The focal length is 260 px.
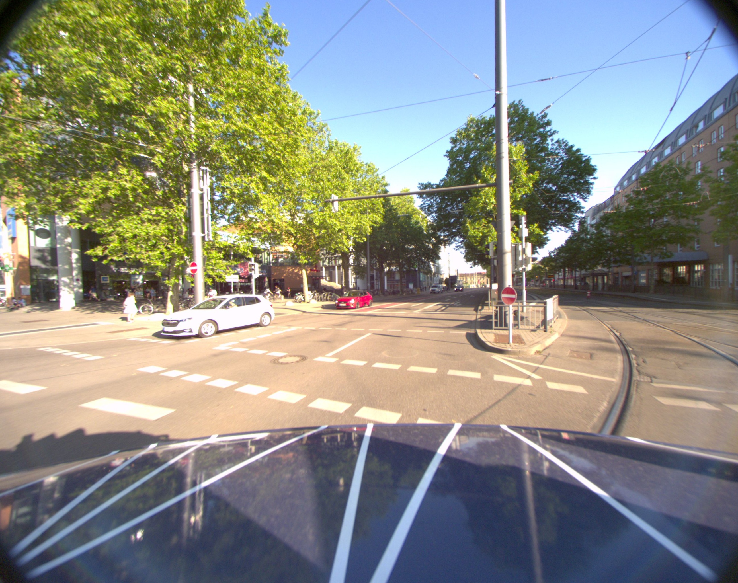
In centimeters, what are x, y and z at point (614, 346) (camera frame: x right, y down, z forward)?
(685, 147, 728)

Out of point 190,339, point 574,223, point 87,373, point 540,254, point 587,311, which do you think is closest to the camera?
point 87,373

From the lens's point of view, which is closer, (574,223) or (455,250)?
(574,223)

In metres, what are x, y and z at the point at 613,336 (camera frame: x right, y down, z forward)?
(8.08, 1.41, 8.63)

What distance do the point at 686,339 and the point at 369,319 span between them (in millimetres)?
11513

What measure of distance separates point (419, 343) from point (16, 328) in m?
19.5

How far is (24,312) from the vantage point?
22.0m

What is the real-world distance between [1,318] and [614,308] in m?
42.0

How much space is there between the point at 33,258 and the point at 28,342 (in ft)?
98.9

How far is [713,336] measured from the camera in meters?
8.48

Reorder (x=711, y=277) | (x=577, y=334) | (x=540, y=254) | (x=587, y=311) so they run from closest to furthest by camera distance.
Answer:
(x=577, y=334), (x=587, y=311), (x=711, y=277), (x=540, y=254)

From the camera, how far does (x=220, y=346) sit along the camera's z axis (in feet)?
26.1

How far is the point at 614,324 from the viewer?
11.1 meters

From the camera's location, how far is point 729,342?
7494 millimetres

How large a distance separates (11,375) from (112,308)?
23754mm

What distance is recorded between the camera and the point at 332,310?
65.0 feet

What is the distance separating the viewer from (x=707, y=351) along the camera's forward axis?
665 cm

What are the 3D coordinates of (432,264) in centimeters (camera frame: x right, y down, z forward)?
(1197, -575, 5012)

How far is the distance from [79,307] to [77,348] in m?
22.8

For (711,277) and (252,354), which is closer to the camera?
(252,354)

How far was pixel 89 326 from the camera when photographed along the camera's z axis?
13204 millimetres

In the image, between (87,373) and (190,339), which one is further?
(190,339)

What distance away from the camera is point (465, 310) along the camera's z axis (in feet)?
57.7
